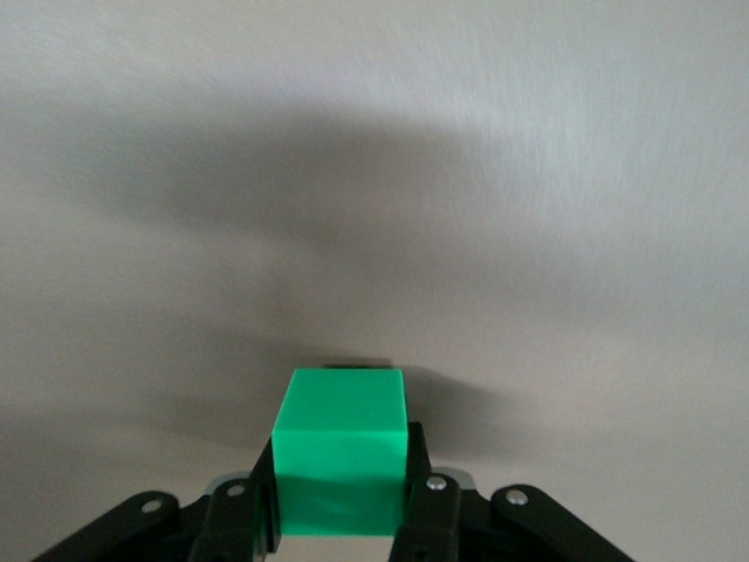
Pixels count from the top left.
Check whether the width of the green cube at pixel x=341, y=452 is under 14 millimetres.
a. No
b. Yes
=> a
